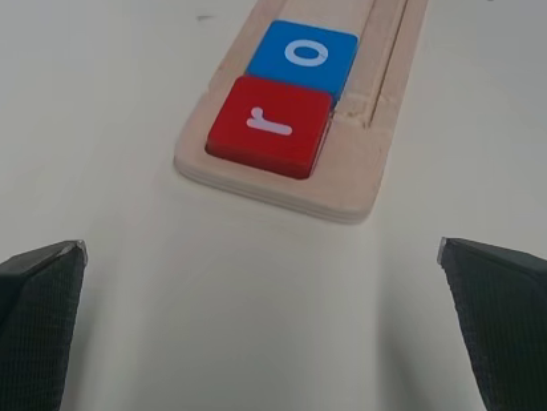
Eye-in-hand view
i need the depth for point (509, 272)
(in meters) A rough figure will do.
0.08 m
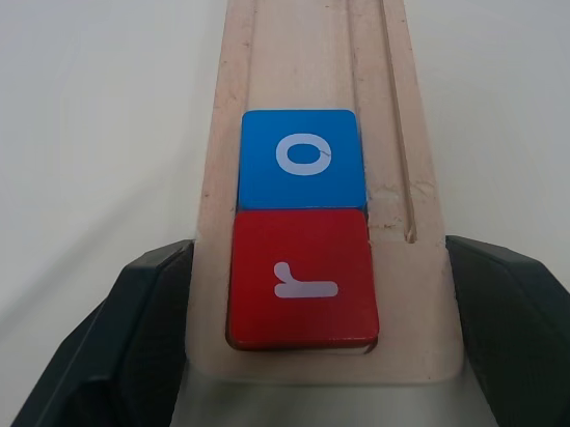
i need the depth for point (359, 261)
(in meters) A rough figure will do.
0.09 m
